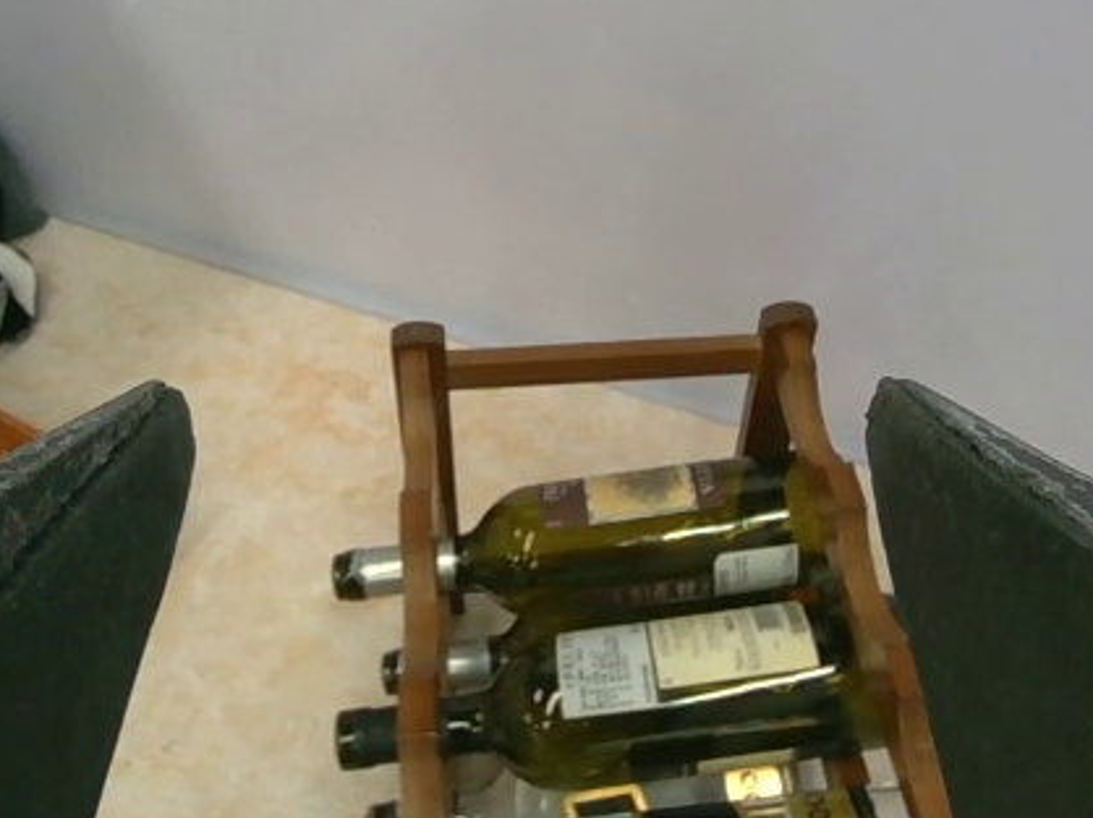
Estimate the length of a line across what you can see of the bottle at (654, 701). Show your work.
Physical size ≈ 7.2 cm
Endpoints: (644, 622), (665, 777)
Size in pixels = √((665 - 644)² + (777 - 622)²) = 156 px
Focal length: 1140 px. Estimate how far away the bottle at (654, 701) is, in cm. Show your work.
Depth = focal length · physical size / size in pixels = 1140 · 7.2 / 156 = 52.6 cm
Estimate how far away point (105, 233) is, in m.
1.084
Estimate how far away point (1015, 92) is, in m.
0.682
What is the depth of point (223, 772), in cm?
69.4
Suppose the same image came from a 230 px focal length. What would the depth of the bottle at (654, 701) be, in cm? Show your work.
Depth = focal length · physical size / size in pixels = 230 · 7.2 / 156 = 10.6 cm
